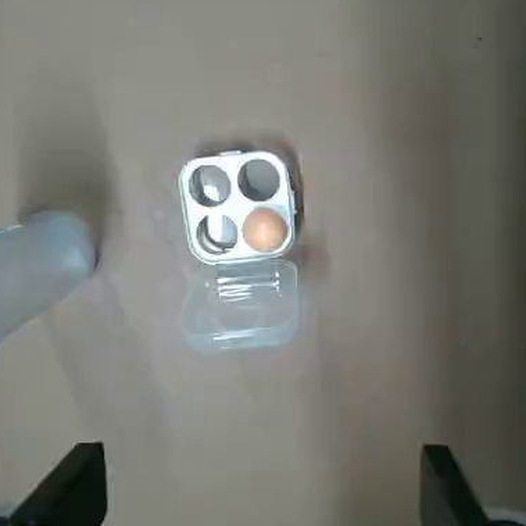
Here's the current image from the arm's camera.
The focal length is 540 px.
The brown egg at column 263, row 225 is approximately 4.0 cm in width.
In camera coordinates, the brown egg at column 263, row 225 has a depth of 49.3 cm.
